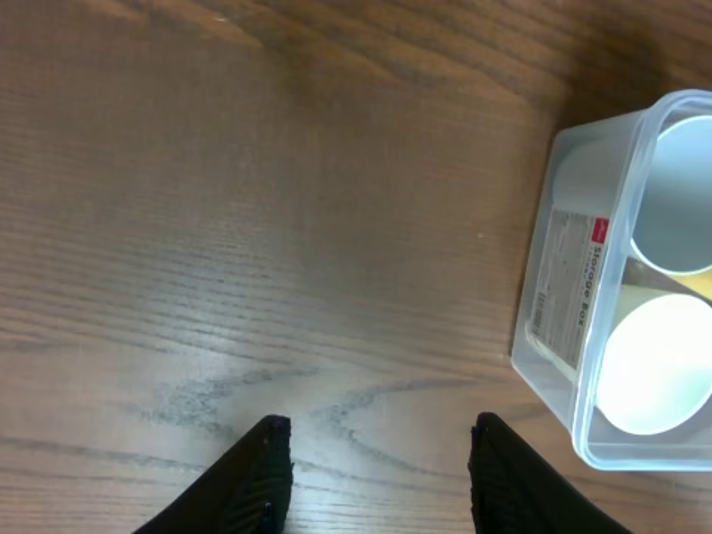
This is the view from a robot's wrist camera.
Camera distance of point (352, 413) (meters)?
roughly 0.316 meters
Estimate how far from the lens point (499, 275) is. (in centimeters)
roughly 31.3 centimeters
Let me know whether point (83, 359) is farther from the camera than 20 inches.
no
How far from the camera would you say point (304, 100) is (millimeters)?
roughly 271 millimeters
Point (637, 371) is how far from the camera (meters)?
roughly 0.241 meters
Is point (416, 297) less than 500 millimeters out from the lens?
yes
